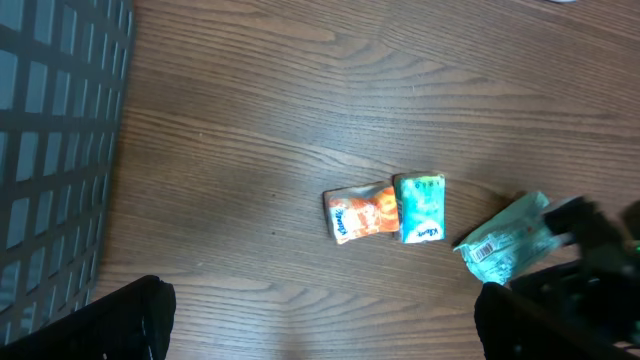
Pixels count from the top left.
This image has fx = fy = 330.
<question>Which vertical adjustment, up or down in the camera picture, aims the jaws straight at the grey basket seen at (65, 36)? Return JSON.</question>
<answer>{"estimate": "up"}</answer>
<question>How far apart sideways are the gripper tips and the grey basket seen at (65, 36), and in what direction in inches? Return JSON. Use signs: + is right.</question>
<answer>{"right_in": -5.8}</answer>
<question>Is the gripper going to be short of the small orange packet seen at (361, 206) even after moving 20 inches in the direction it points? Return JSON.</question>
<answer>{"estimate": false}</answer>
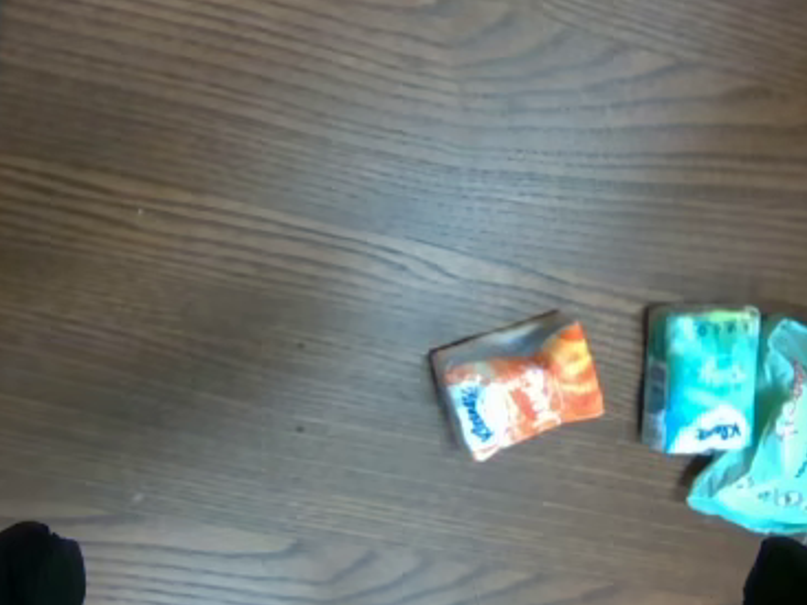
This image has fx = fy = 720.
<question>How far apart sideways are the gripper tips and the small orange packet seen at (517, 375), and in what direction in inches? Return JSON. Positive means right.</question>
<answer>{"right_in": 2.1}</answer>
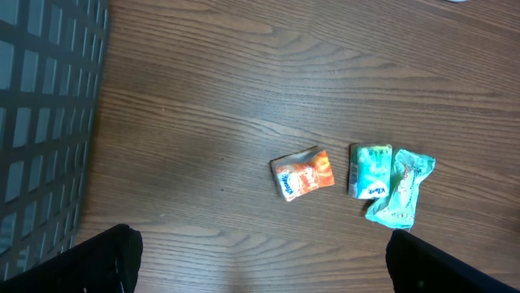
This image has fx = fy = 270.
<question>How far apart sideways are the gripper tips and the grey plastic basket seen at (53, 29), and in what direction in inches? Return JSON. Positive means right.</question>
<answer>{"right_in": -5.8}</answer>
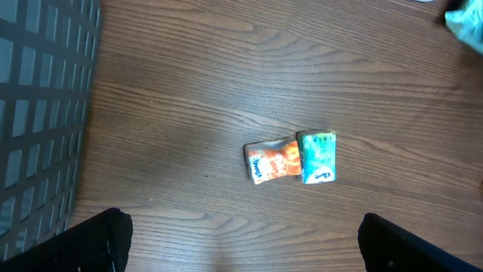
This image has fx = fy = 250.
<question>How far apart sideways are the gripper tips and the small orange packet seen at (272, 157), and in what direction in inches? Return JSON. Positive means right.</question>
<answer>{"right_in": 1.6}</answer>
